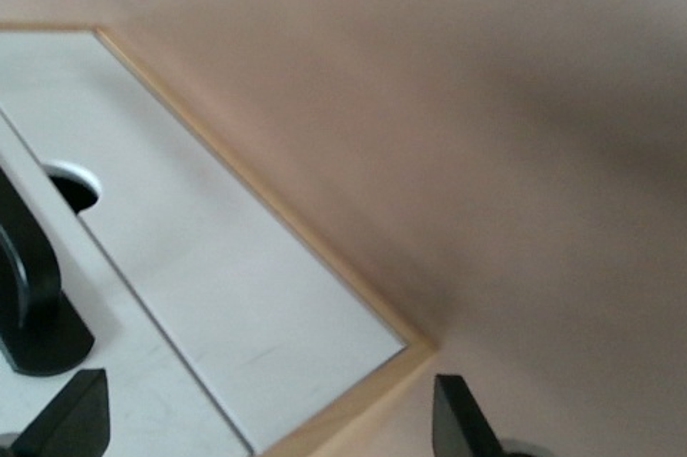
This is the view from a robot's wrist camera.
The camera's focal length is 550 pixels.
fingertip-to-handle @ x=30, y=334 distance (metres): 0.099
